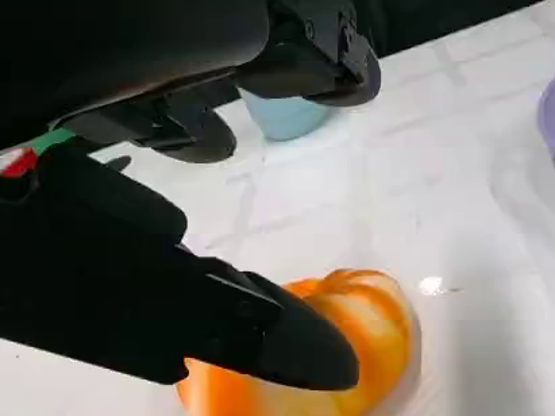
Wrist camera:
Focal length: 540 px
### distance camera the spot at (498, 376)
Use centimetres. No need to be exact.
21 cm.

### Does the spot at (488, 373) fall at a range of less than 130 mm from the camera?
No.

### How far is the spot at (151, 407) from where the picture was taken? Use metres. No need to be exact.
0.27 m.

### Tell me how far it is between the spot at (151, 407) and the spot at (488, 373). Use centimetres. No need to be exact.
16 cm.

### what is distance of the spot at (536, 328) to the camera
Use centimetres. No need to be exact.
22 cm.

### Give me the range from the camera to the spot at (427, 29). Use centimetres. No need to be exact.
55 cm.

